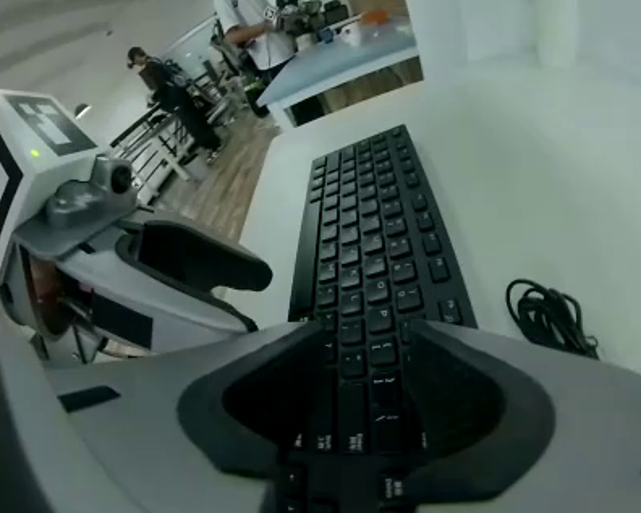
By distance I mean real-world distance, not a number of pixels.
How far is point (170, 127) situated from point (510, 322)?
14.780 ft

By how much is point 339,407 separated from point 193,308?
0.09m

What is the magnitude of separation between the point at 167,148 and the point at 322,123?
12.954 feet

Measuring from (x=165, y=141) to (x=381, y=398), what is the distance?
14.168ft

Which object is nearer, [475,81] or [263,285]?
[263,285]

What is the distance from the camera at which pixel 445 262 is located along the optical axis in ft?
0.47

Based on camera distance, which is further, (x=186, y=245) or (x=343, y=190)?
(x=343, y=190)

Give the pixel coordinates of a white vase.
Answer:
(549, 2)

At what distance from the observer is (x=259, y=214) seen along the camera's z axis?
1.021ft

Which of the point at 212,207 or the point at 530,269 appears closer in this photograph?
the point at 530,269

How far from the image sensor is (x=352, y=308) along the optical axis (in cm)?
16.1

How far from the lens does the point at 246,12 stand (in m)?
0.88

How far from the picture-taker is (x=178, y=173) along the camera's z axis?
321.3 cm

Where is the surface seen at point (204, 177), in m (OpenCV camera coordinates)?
(-1.434, -0.908, 2.807)

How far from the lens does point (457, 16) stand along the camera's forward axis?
9.54 inches

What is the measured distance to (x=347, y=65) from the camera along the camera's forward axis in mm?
658

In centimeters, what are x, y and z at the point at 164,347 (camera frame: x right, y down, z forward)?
(-7.2, 4.3, 10.7)

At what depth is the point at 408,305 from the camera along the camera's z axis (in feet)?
0.47
